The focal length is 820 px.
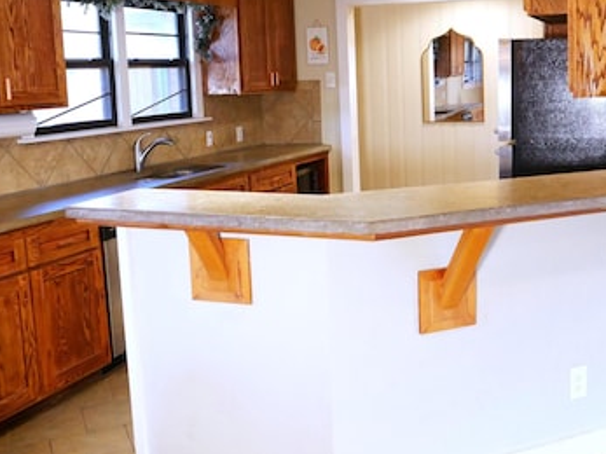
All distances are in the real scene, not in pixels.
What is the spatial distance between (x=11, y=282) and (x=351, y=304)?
1.60 metres

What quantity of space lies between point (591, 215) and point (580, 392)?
23.5 inches

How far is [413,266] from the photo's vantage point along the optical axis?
234 centimetres

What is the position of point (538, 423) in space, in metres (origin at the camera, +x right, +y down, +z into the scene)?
(0.77, 0.64, 2.62)

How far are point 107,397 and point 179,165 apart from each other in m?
1.77

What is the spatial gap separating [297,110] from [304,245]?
390 cm

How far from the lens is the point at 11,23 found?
358 centimetres

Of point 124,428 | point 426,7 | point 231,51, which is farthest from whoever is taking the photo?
point 426,7

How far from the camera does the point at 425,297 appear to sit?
7.78ft

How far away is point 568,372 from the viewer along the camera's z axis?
104 inches

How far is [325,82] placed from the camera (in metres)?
5.93

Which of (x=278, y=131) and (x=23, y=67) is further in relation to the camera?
(x=278, y=131)

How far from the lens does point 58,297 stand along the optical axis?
11.6 ft

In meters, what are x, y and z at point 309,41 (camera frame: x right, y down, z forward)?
(0.05, -1.35, 5.91)

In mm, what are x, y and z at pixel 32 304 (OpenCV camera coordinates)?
(-1069, 306, 3403)

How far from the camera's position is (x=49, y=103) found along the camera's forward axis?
386 centimetres

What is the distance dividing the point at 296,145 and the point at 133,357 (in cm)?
355

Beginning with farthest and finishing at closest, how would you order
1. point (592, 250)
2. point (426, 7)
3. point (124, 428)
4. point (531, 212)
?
point (426, 7) > point (124, 428) > point (592, 250) > point (531, 212)

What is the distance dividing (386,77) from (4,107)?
431cm

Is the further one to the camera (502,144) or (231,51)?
(231,51)

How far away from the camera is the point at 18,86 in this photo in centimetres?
366

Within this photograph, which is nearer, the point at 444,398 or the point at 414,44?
the point at 444,398

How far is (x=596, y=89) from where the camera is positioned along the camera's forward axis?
3.05m
